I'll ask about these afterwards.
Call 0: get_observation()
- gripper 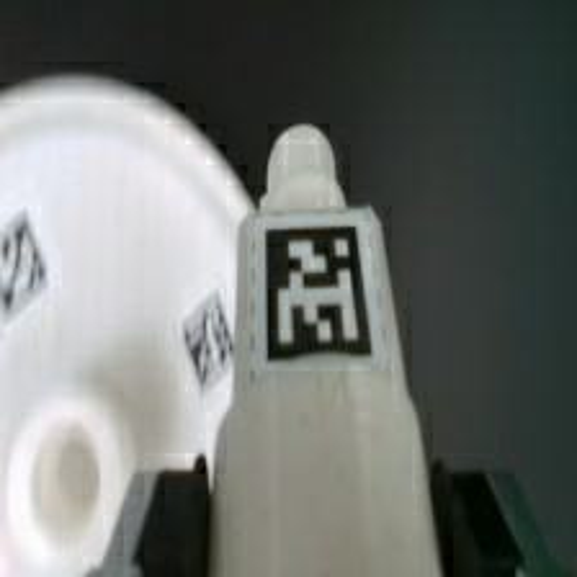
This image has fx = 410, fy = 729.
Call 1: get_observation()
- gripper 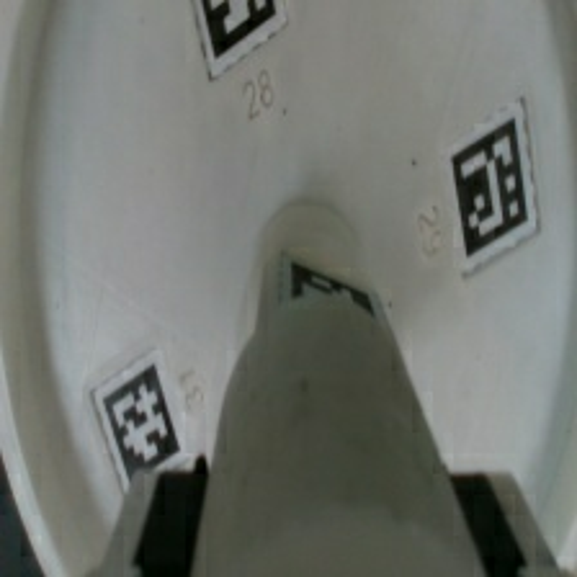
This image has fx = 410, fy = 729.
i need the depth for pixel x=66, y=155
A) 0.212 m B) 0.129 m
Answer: B) 0.129 m
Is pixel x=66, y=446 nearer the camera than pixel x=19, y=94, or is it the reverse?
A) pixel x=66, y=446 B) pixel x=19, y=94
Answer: B) pixel x=19, y=94
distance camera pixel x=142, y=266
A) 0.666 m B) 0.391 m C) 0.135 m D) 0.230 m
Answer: C) 0.135 m
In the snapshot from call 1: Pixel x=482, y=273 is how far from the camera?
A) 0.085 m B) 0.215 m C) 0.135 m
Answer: C) 0.135 m
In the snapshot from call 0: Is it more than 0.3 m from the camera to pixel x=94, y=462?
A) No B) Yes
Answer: A) No
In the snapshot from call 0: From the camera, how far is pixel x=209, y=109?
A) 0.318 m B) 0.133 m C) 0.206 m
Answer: C) 0.206 m
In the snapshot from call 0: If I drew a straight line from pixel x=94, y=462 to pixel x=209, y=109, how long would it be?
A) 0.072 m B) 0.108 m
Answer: B) 0.108 m
